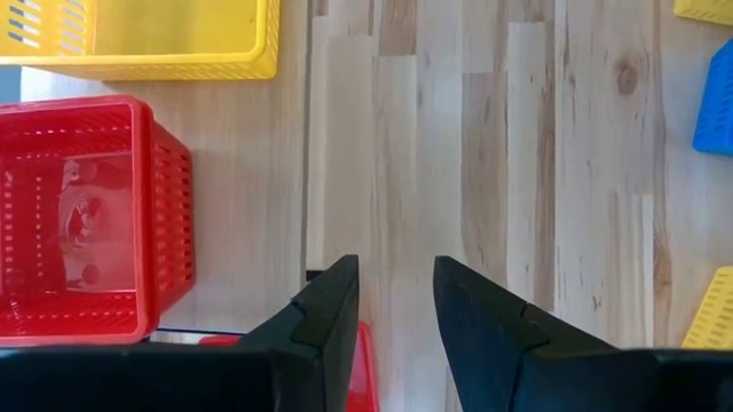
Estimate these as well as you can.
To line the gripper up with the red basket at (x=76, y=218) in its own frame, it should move 20 centimeters to the left and 3 centimeters down.
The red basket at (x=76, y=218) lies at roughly 23 centimeters from the camera.
